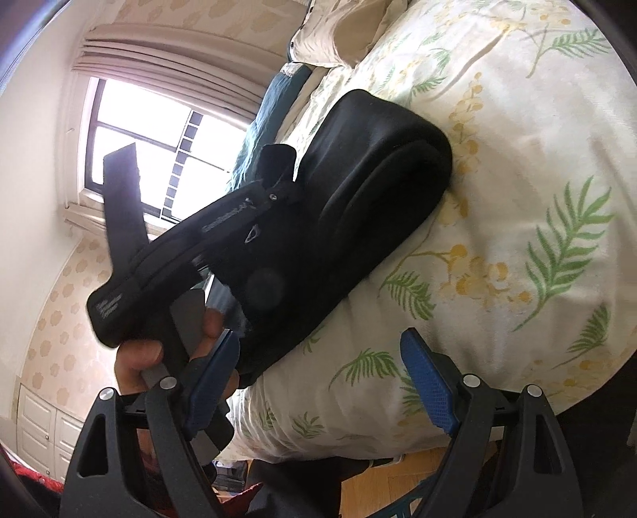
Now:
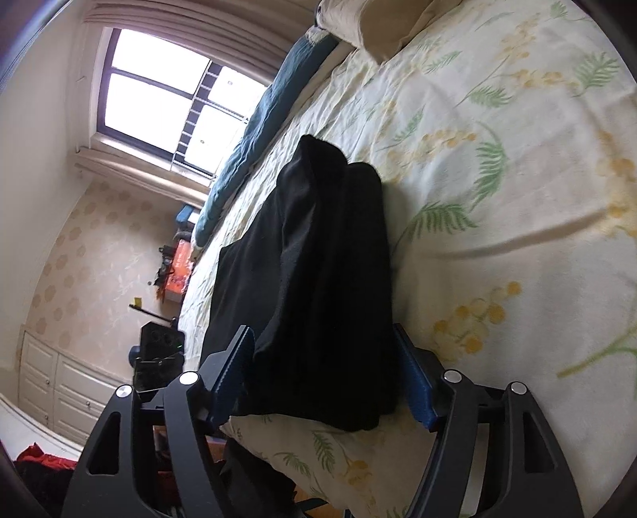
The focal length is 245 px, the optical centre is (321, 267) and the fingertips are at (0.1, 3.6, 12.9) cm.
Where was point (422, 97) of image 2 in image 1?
[392, 62]
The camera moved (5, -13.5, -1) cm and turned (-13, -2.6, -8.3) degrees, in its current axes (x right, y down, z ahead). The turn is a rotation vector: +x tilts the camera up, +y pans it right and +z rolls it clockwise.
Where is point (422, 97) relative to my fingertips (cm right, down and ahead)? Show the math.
In image 1: (392, 62)
Lens distortion: too large to triangulate
Depth by eye ~ 15.7 cm
Right of the camera ~ 8.5 cm
Down from the camera ~ -14.3 cm
From the fingertips = (right, down, depth) - fingertips = (8.5, -14.3, 15.7) - (0.1, 3.6, 12.9) = (8.4, -17.9, 2.8) cm
If I closed now, would that point be between the fingertips? no
